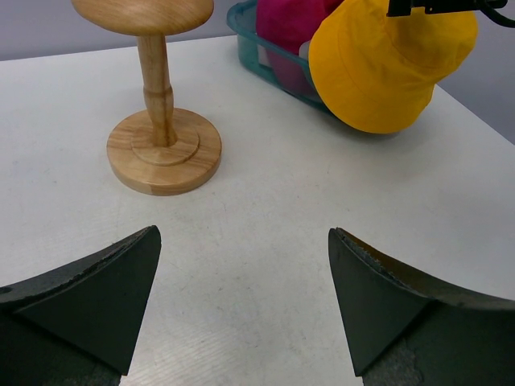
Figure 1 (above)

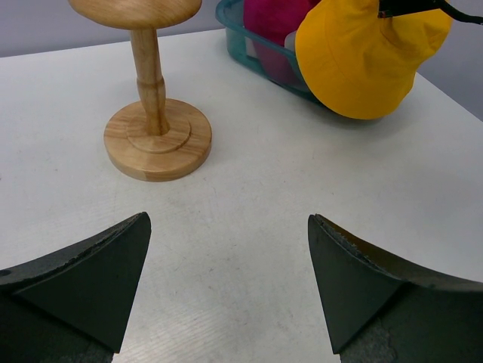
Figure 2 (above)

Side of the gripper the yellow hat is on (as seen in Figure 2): right
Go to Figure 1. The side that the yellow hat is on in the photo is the right.
